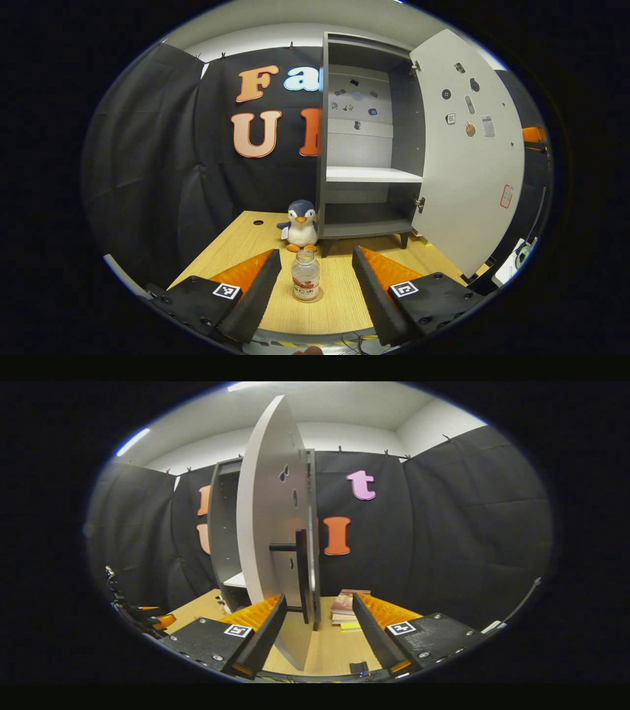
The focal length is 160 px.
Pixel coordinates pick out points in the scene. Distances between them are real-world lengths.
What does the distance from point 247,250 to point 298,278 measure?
0.374 meters

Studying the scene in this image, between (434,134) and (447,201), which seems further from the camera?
(434,134)

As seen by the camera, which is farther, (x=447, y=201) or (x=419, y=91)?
(x=419, y=91)

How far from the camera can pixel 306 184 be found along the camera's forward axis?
0.970 metres

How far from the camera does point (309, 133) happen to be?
888 mm

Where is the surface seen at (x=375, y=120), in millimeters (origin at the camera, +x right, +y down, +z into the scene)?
(320, -336, 709)

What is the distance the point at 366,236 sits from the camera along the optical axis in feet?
1.571

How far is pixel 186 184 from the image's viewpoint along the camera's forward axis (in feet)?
2.506

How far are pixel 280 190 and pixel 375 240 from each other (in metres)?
0.652

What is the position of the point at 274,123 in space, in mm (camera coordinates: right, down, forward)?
(-231, -382, 891)

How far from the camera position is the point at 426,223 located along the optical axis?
0.406m

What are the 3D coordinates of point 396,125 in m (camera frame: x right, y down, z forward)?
(0.410, -0.292, 0.653)

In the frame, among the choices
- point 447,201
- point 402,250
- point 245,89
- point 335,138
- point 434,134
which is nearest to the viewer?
point 447,201

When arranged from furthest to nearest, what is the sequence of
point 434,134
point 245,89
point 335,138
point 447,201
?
point 245,89, point 335,138, point 434,134, point 447,201

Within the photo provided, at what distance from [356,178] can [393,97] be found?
23.00 inches

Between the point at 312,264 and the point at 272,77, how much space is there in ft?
3.783

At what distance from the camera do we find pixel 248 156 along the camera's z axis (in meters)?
0.942

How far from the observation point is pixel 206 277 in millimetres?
340

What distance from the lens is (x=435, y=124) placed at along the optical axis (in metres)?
0.365

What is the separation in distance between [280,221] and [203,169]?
2.180ft

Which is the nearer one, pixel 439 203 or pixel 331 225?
pixel 439 203

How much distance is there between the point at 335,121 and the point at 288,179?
49.2cm

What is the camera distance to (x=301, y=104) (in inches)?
34.10
